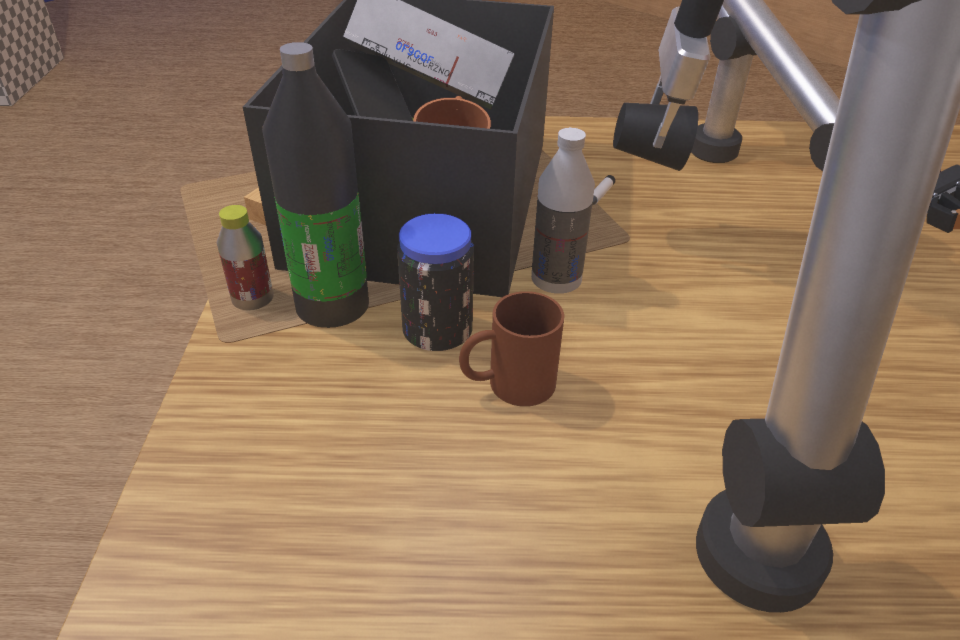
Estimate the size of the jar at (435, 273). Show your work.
Physical span ≈ 15.0 cm
Opposite edges: (435, 214), (435, 350)
Span in the image = 350 - 214 = 136 px
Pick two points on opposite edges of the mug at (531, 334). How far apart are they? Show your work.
Physical span ≈ 11.6 cm
Opposite edges: (493, 391), (554, 300)
Span in the image = √((554 - 493)² + (391 - 300)²) = 110 px
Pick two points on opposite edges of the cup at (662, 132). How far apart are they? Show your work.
Physical span ≈ 9.4 cm
Opposite edges: (617, 121), (694, 140)
Span in the image = √((694 - 617)² + (140 - 121)²) = 79 px
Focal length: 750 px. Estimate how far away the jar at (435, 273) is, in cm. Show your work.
Distance from the camera = focal length · physical span / span in the image = 750 · 15.0 / 136 = 82.7 cm
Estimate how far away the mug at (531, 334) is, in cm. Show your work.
Distance from the camera = focal length · physical span / span in the image = 750 · 11.6 / 110 = 79.1 cm
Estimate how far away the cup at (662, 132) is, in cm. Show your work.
Distance from the camera = focal length · physical span / span in the image = 750 · 9.4 / 79 = 89.2 cm
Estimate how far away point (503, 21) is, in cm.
109.9
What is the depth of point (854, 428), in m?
0.528
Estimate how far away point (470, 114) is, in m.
0.905
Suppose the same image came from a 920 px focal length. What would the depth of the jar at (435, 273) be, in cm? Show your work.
Distance from the camera = focal length · physical span / span in the image = 920 · 15.0 / 136 = 101.5 cm
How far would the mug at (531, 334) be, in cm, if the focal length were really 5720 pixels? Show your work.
Distance from the camera = focal length · physical span / span in the image = 5720 · 11.6 / 110 = 603.2 cm
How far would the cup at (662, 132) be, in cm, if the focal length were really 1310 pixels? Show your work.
Distance from the camera = focal length · physical span / span in the image = 1310 · 9.4 / 79 = 155.9 cm
